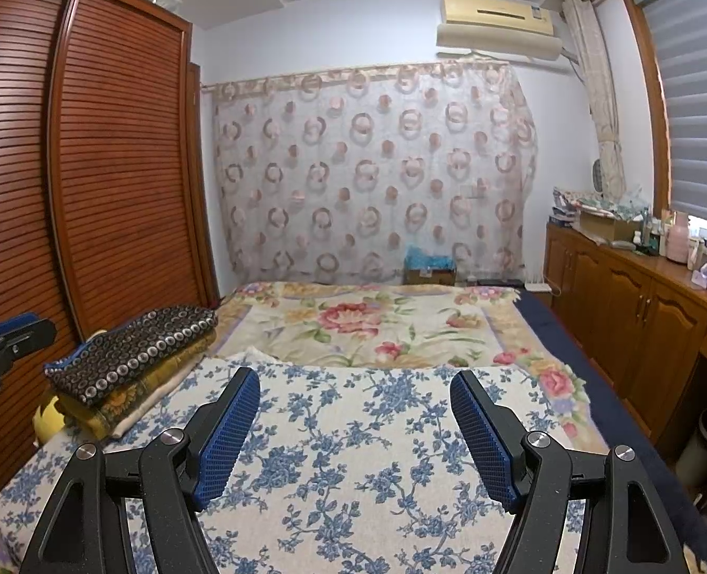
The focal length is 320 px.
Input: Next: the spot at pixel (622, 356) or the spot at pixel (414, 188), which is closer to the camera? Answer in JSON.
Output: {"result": "spot at pixel (622, 356)"}
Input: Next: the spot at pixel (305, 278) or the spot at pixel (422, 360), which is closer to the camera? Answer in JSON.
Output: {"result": "spot at pixel (422, 360)"}
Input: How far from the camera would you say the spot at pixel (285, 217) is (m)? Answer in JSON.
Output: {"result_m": 2.17}
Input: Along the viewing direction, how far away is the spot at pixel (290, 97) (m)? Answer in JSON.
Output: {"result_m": 1.90}
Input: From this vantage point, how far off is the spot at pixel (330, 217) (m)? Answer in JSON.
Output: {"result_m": 2.14}
